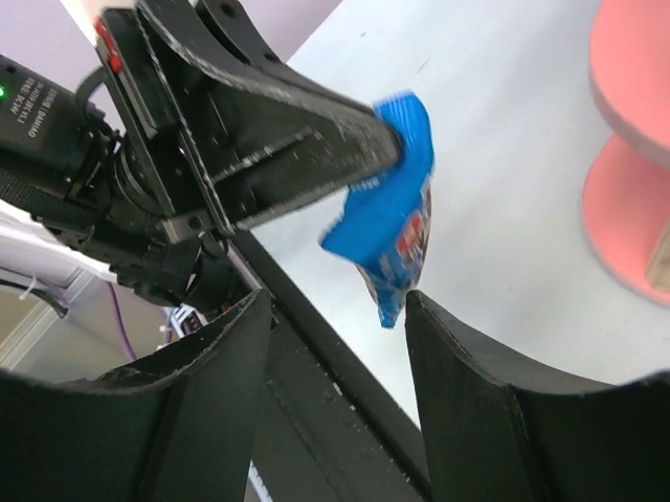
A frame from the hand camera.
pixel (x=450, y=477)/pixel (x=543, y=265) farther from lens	pixel (x=543, y=265)
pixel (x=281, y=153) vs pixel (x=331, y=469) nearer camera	pixel (x=281, y=153)
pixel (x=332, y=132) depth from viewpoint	0.142 metres
